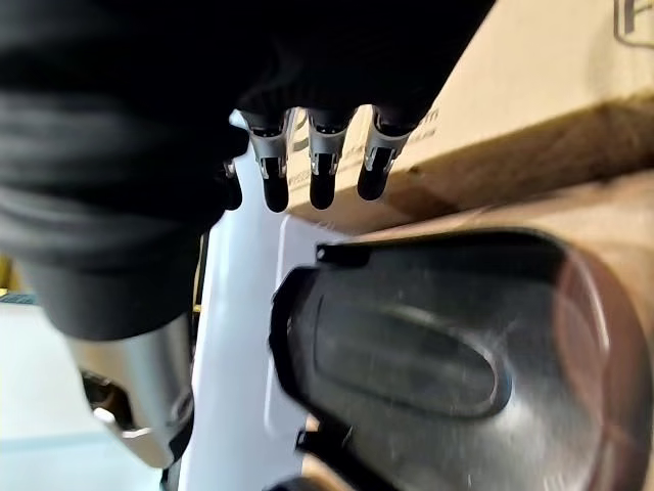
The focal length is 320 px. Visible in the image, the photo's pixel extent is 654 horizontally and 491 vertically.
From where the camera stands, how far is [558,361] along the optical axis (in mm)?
163

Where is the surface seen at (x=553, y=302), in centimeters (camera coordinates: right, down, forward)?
(12.6, 2.2, 16.9)

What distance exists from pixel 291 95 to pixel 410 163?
163mm

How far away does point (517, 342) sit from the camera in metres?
0.178

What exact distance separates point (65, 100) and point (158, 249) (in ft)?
0.077

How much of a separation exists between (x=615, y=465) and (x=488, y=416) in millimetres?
55

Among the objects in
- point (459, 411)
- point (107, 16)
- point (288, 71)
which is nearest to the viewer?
point (107, 16)

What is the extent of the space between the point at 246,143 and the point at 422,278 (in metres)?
0.191

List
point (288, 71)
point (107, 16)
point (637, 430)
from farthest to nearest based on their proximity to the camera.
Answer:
point (637, 430) → point (288, 71) → point (107, 16)

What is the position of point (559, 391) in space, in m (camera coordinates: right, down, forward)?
(0.124, 0.065, 0.161)

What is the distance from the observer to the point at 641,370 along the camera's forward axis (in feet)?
0.471

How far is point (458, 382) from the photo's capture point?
197 millimetres

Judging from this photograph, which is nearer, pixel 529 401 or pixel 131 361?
pixel 131 361

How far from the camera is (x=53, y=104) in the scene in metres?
0.040

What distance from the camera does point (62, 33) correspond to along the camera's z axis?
0.117 feet

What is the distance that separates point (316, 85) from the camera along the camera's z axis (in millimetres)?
67

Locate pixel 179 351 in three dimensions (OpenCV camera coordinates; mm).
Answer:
(-28, 19, 69)

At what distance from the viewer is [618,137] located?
152 mm

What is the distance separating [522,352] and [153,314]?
0.188 metres

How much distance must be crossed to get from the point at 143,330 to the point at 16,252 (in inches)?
0.91

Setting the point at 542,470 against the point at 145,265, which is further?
the point at 542,470

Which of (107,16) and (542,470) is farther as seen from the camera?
(542,470)

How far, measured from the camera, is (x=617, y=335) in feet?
0.489
